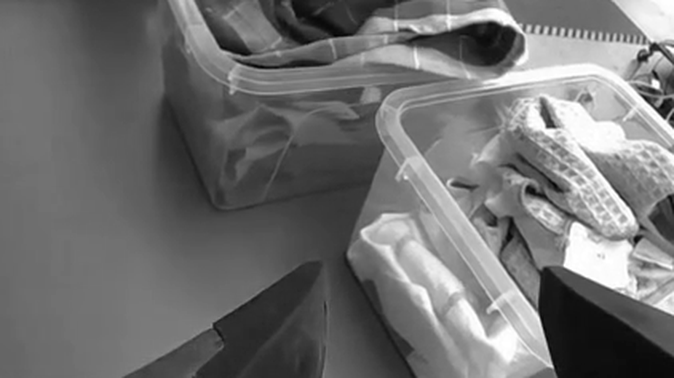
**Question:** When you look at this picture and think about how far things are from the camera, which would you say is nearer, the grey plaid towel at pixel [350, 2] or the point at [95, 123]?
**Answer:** The grey plaid towel at pixel [350, 2].

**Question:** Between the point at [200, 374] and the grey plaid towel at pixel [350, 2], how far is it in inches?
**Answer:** 10.3 inches.

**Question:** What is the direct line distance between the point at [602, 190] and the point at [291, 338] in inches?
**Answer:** 7.8 inches.

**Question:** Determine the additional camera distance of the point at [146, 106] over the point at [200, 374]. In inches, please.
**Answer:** 13.2 inches.

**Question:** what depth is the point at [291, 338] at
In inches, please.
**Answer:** 3.1 inches.

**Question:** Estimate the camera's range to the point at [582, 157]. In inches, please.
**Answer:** 9.1 inches.

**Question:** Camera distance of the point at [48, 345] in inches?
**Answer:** 10.8 inches.

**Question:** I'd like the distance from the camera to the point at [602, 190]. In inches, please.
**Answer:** 8.9 inches.

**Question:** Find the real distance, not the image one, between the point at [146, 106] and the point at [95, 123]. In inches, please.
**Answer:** 1.5 inches.

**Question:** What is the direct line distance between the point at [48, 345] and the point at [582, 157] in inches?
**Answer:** 11.0 inches.

